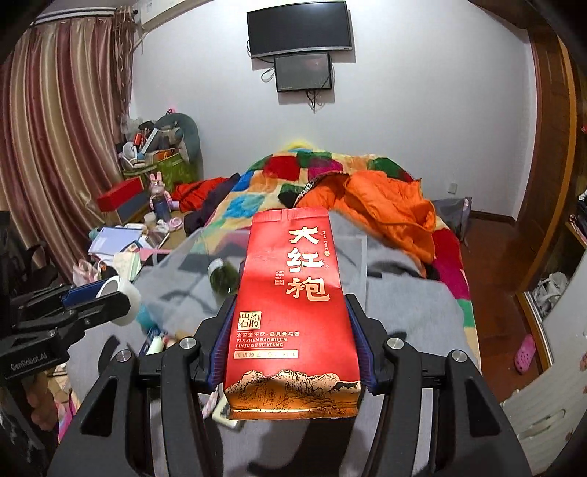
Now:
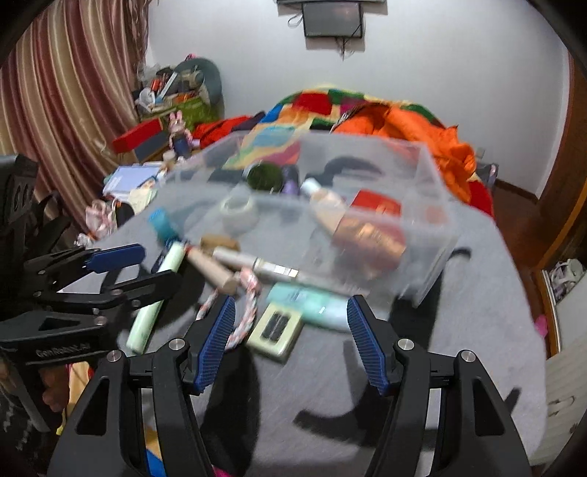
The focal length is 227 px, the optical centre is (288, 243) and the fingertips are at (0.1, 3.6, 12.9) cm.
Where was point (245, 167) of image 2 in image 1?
[210, 259]
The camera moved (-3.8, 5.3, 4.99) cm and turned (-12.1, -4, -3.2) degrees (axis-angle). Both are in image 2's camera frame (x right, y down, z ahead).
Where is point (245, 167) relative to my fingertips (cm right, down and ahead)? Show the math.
In image 1: (210, 259)
Lens distortion: too large to triangulate
Depth by eye ≈ 32.2 cm
Right of the camera ≈ -6.5 cm
Down from the camera ≈ -11.3 cm
Offset = (right, down, depth) - fingertips = (-6.5, -11.3, 32.2) - (0.1, 3.6, 12.9) = (-6.6, -14.9, 19.3) cm
Between the fingers? no
